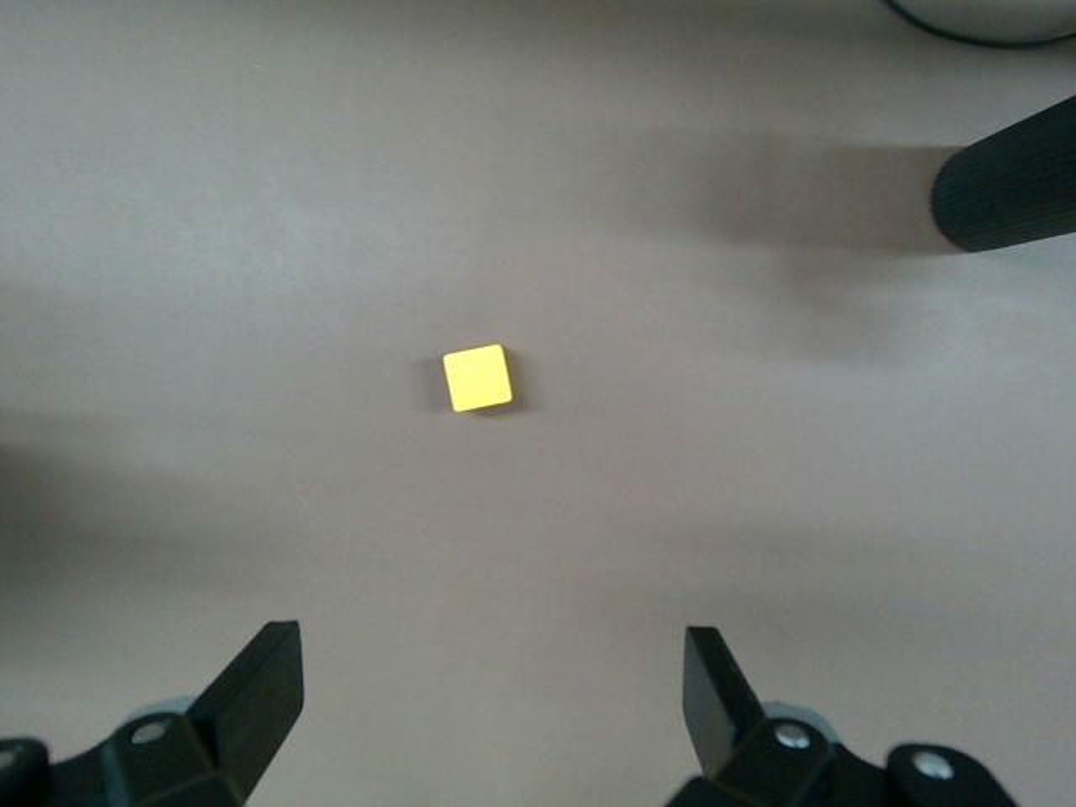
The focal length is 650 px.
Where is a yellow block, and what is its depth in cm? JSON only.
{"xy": [476, 370], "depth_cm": 55.4}
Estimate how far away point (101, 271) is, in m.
0.59
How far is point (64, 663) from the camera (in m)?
0.62
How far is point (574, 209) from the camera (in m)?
0.59
